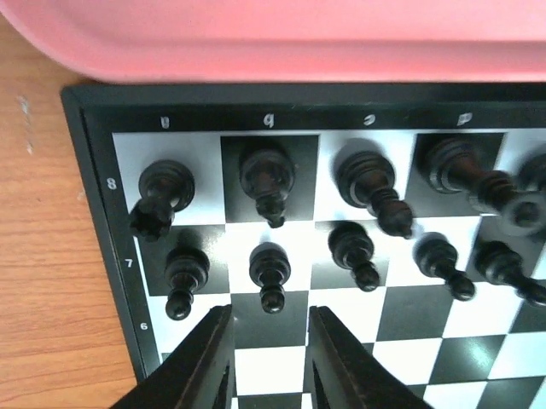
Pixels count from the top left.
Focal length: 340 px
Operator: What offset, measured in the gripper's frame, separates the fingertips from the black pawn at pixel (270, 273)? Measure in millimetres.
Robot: The black pawn at pixel (270, 273) is 1 millimetre to the left, 0 millimetres up and 25 millimetres forward.
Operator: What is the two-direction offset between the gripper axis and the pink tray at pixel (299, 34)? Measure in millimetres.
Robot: The offset is 8 millimetres to the right and 77 millimetres up.
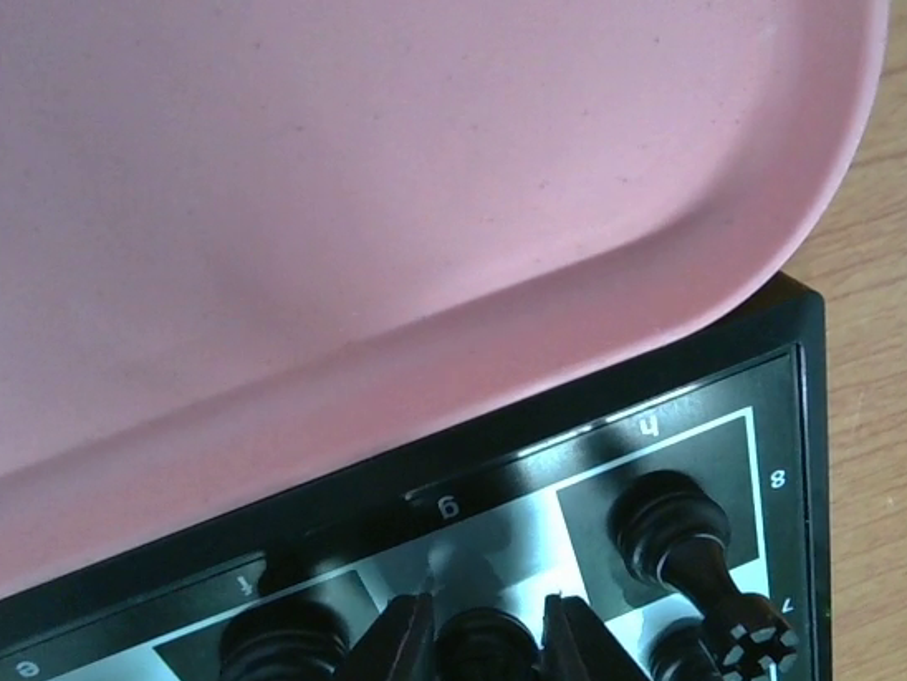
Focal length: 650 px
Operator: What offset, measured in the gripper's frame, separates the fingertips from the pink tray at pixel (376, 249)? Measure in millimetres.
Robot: The pink tray at pixel (376, 249) is 16 millimetres to the left, 53 millimetres up and 17 millimetres forward.
